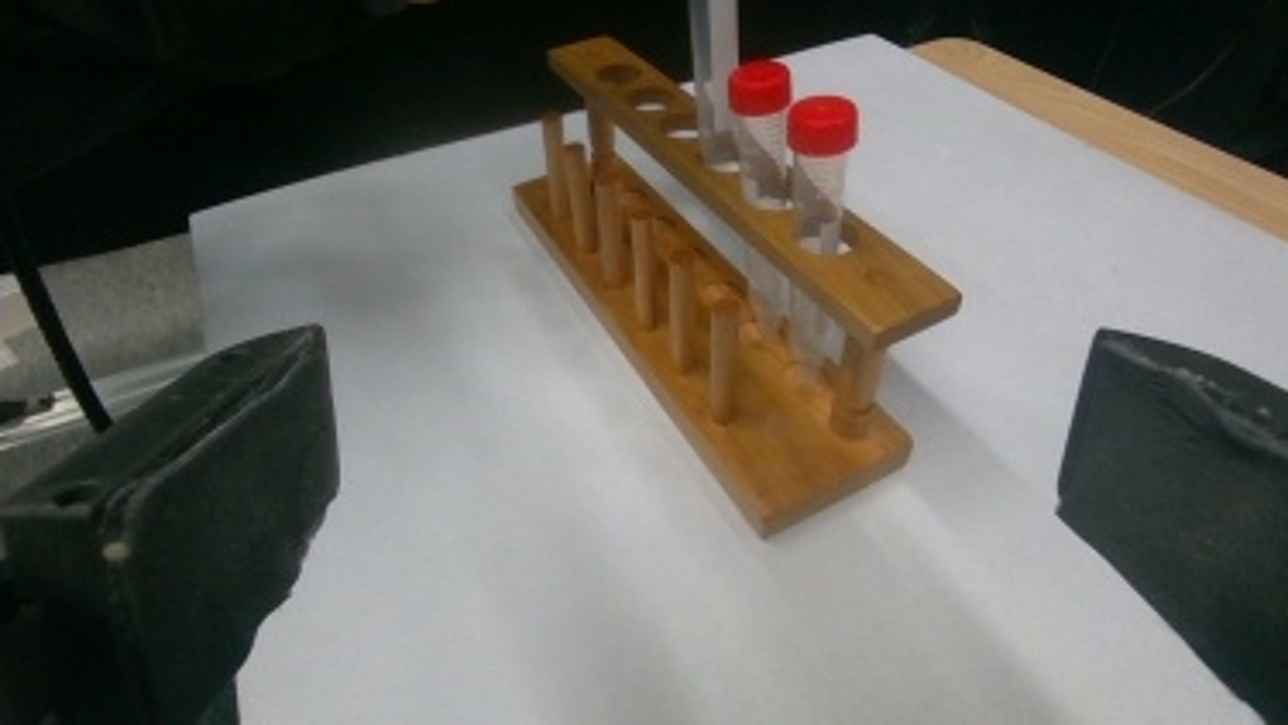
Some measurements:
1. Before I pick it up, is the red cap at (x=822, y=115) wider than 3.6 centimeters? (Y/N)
N
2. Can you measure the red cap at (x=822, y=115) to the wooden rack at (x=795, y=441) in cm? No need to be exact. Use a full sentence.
From the red cap at (x=822, y=115) to the wooden rack at (x=795, y=441) it is 12 centimeters.
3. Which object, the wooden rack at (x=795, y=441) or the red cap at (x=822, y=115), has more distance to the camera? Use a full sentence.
As for the wooden rack at (x=795, y=441) and the red cap at (x=822, y=115), the farther away is the wooden rack.
